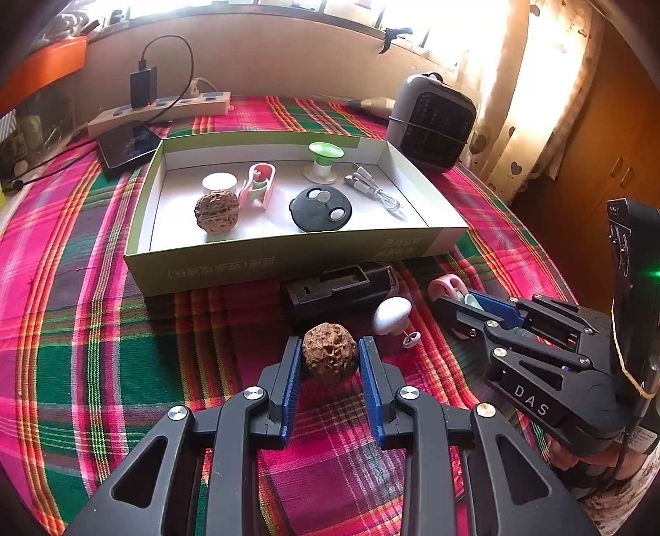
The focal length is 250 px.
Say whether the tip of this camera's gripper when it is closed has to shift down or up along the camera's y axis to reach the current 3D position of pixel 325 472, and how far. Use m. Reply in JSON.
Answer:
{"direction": "down", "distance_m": 0.054}

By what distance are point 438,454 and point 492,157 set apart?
93.6cm

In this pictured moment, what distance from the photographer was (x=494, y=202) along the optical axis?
354mm

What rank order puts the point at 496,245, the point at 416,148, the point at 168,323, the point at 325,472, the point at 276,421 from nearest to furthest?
the point at 276,421, the point at 325,472, the point at 168,323, the point at 496,245, the point at 416,148

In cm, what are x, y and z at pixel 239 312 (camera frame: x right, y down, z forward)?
(-5.0, 1.8, 13.2)

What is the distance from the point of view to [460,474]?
0.099 metres

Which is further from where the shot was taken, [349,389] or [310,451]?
[349,389]

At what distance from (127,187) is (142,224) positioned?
3.82 inches

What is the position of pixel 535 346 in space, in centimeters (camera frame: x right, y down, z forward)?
(10.4, 3.4, 9.5)

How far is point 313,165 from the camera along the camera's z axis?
225 millimetres

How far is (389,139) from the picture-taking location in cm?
29.5

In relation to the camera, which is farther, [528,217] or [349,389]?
[528,217]

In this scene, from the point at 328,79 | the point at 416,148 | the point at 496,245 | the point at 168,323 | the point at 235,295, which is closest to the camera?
the point at 168,323

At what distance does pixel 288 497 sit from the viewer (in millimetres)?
82

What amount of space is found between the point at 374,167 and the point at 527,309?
0.736 feet

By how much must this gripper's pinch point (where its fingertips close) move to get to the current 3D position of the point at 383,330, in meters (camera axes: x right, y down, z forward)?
(0.029, -0.007, 0.004)

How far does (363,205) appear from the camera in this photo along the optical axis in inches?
8.78

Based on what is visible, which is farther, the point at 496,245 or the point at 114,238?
the point at 496,245

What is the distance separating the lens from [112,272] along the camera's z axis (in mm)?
121

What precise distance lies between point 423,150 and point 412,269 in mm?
204

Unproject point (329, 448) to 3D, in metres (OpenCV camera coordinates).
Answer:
(0.000, 0.080, 0.101)

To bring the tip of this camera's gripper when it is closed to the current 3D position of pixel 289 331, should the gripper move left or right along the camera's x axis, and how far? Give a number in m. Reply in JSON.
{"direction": "left", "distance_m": 0.022}

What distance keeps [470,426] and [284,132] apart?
255 millimetres

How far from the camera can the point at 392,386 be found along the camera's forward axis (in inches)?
3.30

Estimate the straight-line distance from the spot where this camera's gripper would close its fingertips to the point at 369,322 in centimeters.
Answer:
3.2

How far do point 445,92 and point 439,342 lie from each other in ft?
0.969

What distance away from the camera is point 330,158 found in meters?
0.207
